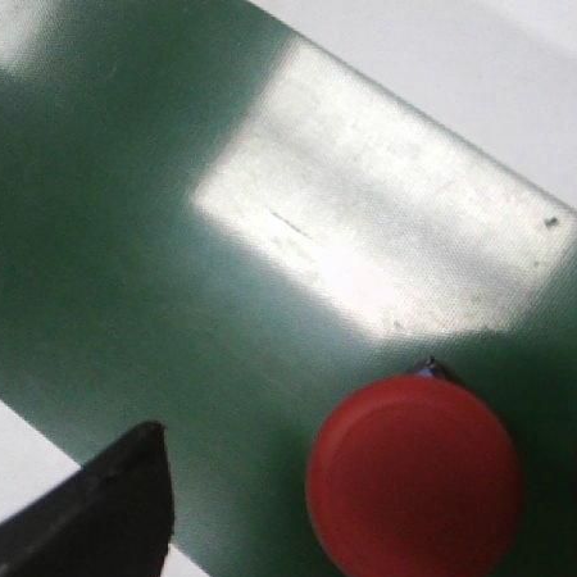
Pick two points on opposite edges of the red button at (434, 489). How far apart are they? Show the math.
Physical span: about 3.9 cm
Edge pixels: (307, 489), (521, 489)
Apparent span = 521 - 307 = 214 px
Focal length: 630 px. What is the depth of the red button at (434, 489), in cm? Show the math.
Depth = focal length * physical span / apparent span = 630 * 3.9 / 214 = 11.5 cm
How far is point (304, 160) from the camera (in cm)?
19.7
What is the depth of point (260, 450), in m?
0.19
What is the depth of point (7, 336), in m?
0.20
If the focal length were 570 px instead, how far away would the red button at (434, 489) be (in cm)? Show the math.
Depth = focal length * physical span / apparent span = 570 * 3.9 / 214 = 10.4 cm
